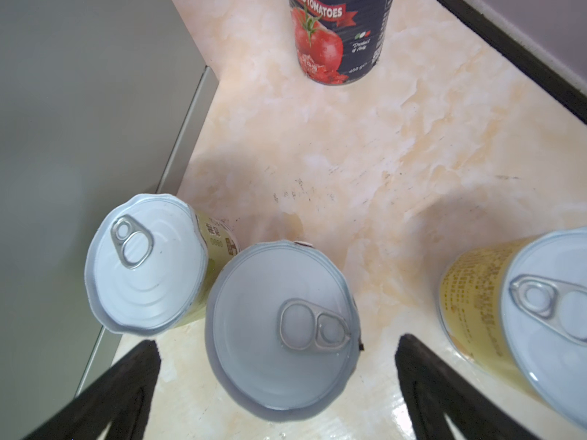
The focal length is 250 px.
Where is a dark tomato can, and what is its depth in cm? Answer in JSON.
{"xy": [339, 29], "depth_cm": 16.3}
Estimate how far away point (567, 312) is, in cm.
9.9
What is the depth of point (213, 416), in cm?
16.8
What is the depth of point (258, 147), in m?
0.211
